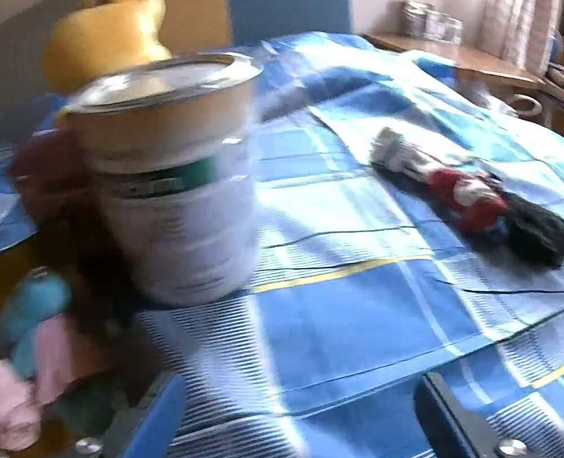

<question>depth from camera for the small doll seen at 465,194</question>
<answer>12.6 inches</answer>
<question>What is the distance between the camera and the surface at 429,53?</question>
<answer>35.4 inches</answer>
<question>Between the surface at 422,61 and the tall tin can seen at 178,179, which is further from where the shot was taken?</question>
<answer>The surface at 422,61</answer>
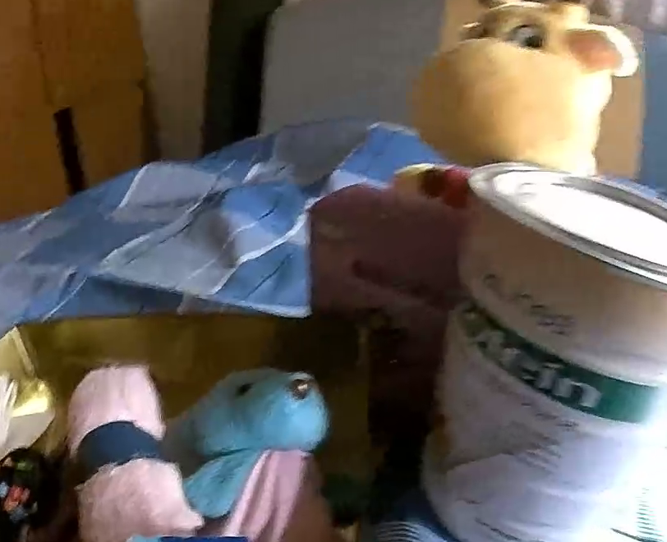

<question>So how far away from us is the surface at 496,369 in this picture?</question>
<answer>7.4 inches</answer>
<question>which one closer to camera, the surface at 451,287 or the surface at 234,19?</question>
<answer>The surface at 451,287</answer>
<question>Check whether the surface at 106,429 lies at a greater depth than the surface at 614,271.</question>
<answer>Yep</answer>
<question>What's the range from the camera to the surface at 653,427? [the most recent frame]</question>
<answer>6.5 inches</answer>
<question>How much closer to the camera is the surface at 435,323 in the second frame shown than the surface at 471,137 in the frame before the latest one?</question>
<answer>9.0 inches</answer>
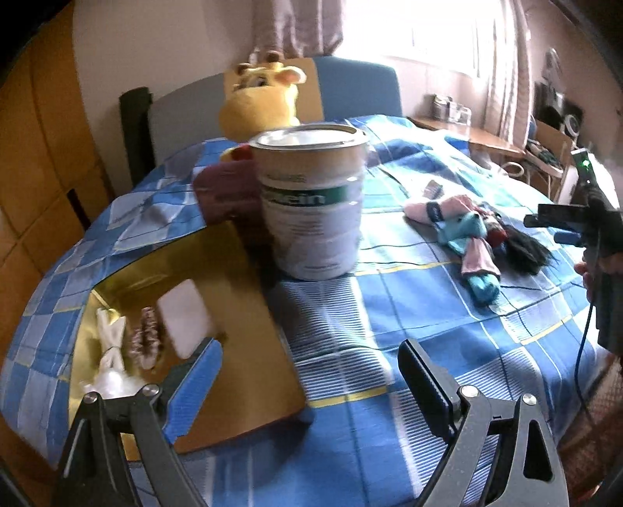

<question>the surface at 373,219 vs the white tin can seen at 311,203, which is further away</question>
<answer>The surface at 373,219</answer>
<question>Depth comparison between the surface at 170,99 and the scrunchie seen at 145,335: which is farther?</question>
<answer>The surface at 170,99</answer>
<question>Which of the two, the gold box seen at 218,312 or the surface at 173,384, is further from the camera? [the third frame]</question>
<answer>The gold box seen at 218,312</answer>
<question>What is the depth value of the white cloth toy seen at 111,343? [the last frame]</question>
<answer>8.6 inches</answer>
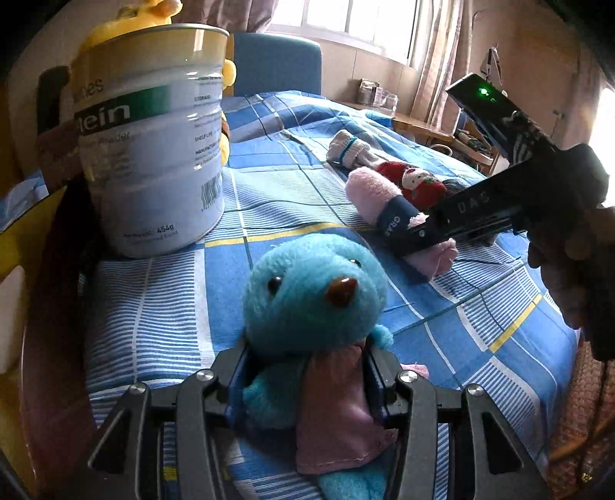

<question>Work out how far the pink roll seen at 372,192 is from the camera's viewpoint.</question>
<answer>7.8 inches</answer>
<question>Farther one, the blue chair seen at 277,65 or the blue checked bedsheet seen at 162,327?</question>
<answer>The blue chair</answer>
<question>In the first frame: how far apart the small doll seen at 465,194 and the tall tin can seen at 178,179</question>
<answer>10.9 inches</answer>
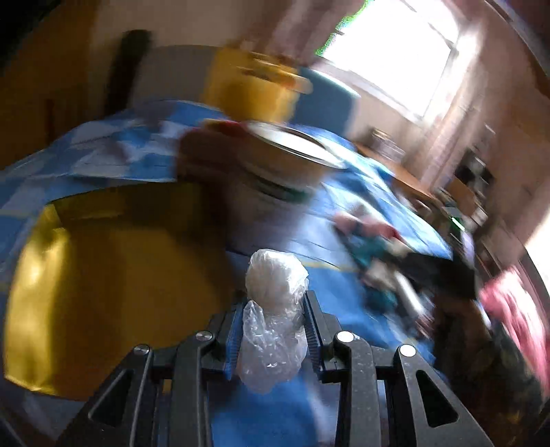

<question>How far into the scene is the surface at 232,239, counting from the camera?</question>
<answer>11.8 inches</answer>
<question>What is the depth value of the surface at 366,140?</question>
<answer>51.8 inches</answer>
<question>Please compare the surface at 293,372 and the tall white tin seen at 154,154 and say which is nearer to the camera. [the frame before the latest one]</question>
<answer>The surface at 293,372</answer>
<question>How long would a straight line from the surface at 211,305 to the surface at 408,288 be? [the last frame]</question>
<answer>13.2 inches</answer>
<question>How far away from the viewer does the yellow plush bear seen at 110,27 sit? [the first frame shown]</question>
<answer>8.4 inches</answer>
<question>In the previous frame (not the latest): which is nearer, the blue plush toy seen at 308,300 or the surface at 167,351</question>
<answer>The blue plush toy seen at 308,300</answer>
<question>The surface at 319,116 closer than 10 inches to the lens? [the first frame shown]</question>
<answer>Nope</answer>
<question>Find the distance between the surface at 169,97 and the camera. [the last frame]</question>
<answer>27.5 inches</answer>
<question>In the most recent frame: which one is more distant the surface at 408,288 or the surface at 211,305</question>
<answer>The surface at 408,288</answer>
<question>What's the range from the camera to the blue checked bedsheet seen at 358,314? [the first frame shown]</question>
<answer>9.9 inches</answer>
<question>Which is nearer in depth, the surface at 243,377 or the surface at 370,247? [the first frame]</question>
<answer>The surface at 243,377</answer>
